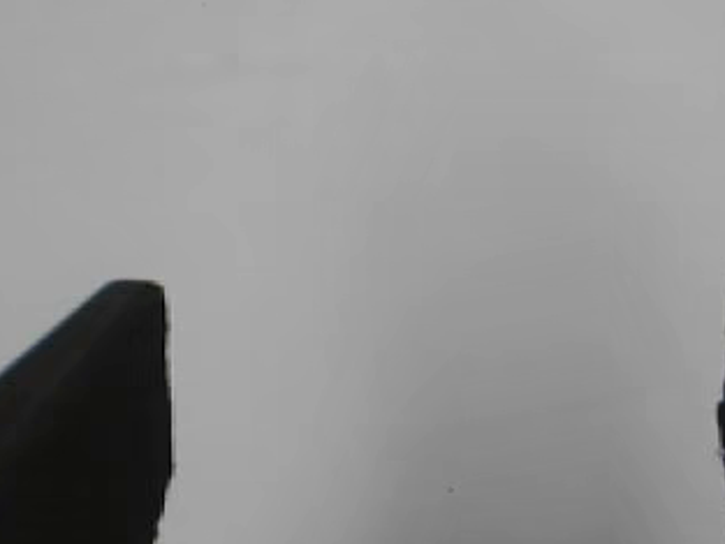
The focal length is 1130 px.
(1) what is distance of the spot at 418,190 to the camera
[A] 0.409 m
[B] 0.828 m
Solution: A
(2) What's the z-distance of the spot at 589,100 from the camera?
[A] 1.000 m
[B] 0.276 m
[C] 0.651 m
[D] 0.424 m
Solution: D
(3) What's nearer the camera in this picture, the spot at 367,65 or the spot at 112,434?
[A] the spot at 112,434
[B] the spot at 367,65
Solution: A
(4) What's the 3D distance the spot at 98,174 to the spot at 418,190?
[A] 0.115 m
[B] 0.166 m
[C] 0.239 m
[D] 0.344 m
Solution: A
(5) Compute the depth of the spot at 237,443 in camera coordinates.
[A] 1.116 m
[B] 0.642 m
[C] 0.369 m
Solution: C
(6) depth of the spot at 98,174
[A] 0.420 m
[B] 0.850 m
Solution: A
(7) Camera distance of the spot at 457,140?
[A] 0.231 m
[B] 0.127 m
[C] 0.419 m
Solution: C
